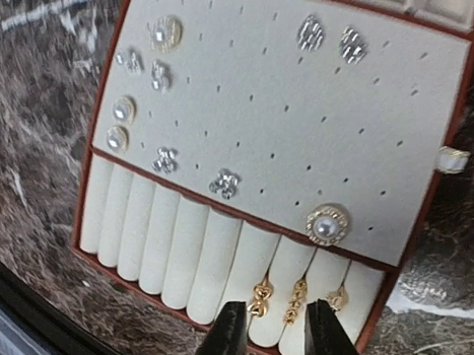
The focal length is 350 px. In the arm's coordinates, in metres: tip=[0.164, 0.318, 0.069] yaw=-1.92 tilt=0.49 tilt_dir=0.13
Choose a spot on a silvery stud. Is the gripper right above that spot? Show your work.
Silvery stud: pixel (352, 47)
Spot straight below the gripper: (299, 269)
Error right in the picture: about 0.021 m
Error up in the picture: about 0.085 m
Picture right, in the arm's axes = (cos(yaw), sin(yaw)) = (cos(-1.92), sin(-1.92)) = (-0.342, -0.940)
Picture up, in the arm's axes = (-sin(yaw), cos(yaw)) = (0.940, -0.342)
Move = error right * picture right + error up * picture up = 0.021 * (-0.342, -0.940) + 0.085 * (0.940, -0.342) = (0.073, -0.049) m
Goal = tip + move = (0.164, 0.318) + (0.073, -0.049) = (0.237, 0.269) m
Distance to move = sqrt(0.073^2 + (-0.049)^2) = 0.088 m
Lined up (within 0.02 m)? 0.088 >= 0.02, so no
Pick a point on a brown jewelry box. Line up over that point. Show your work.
Brown jewelry box: pixel (472, 37)
Spot straight below the gripper: (299, 269)
Error right in the picture: about 0.067 m
Error up in the picture: about 0.088 m
Picture right, in the arm's axes = (cos(yaw), sin(yaw)) = (cos(-1.92), sin(-1.92)) = (-0.342, -0.940)
Picture up, in the arm's axes = (-sin(yaw), cos(yaw)) = (0.940, -0.342)
Move = error right * picture right + error up * picture up = 0.067 * (-0.342, -0.940) + 0.088 * (0.940, -0.342) = (0.060, -0.093) m
Goal = tip + move = (0.164, 0.318) + (0.060, -0.093) = (0.224, 0.225) m
Distance to move = sqrt(0.060^2 + (-0.093)^2) = 0.111 m
Lined up before moving (within 0.02 m)? 0.111 >= 0.02, so no
